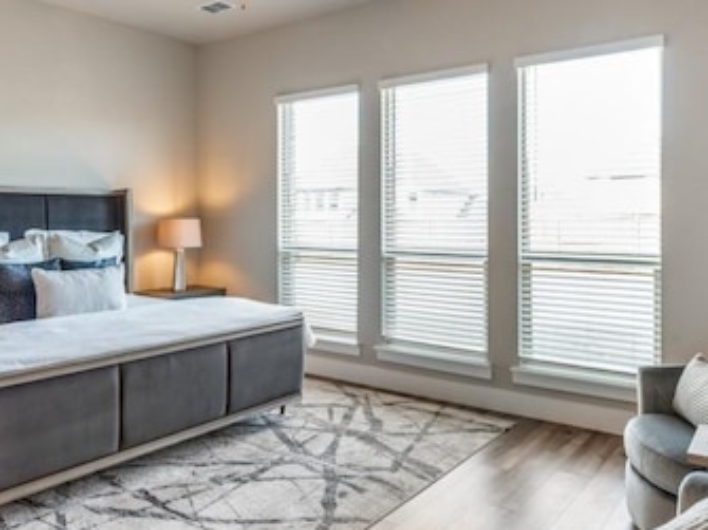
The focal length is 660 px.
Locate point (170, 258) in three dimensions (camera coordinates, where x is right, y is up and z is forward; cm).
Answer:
(-170, 7, 608)

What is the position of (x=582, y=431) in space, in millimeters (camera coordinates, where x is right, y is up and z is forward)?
(1417, -1029, 4139)

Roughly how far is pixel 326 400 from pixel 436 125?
2156 mm

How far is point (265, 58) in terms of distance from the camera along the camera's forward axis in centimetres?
573

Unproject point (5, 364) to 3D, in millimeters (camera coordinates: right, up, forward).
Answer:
(-1521, -429, 2886)

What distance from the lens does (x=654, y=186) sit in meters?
3.88

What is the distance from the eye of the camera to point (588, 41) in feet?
13.1

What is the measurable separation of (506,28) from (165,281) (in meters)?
3.70

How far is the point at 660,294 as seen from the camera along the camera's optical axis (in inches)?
153

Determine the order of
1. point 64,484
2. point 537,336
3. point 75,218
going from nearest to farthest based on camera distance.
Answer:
point 64,484
point 537,336
point 75,218

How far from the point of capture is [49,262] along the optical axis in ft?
13.7

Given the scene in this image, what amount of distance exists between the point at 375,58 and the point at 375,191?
1.03 metres

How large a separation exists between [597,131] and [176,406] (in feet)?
9.78

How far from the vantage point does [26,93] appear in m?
4.98

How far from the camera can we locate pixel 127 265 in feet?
18.4

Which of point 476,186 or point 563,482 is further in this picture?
point 476,186

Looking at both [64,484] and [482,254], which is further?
[482,254]

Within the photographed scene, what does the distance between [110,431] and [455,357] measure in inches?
95.2

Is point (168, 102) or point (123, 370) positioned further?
point (168, 102)

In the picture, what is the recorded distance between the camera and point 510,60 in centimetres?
433

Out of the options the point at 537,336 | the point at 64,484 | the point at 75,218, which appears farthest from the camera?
the point at 75,218

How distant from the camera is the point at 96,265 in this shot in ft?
14.6

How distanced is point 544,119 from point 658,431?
2210mm
